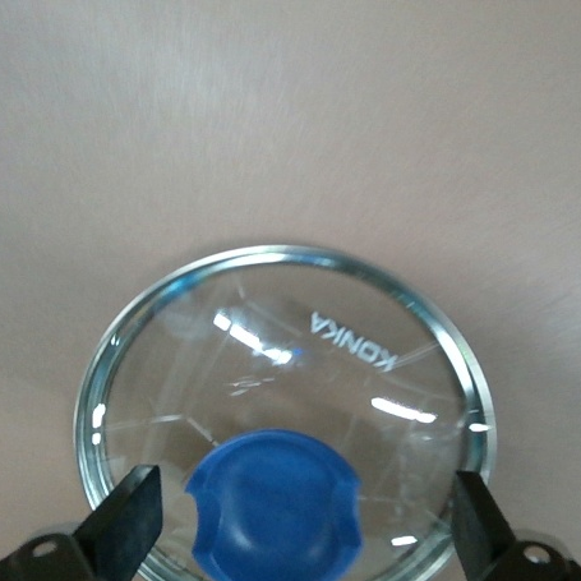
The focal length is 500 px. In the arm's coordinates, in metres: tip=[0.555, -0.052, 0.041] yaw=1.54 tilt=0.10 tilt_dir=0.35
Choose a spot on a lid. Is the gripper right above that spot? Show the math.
Lid: at (304, 341)
Where the gripper would land: (307, 499)
Error right in the picture ≈ -0.001 m
Error up in the picture ≈ 0.043 m
Picture right, in the arm's axes = (cos(yaw), sin(yaw)) = (cos(1.54), sin(1.54)) = (0.031, 1.000)
Picture up, in the arm's axes = (-sin(yaw), cos(yaw)) = (-1.000, 0.031)
Move = error right × picture right + error up × picture up = -0.001 × (0.031, 1.000) + 0.043 × (-1.000, 0.031) = (-0.043, 0.000) m
Goal = tip + move = (0.555, -0.052) + (-0.043, 0.000) = (0.512, -0.052) m
Length of the move = √((-0.043)² + 0.000²) = 0.043 m
Lined up (within 0.02 m)? 0.043 ≥ 0.02, so no
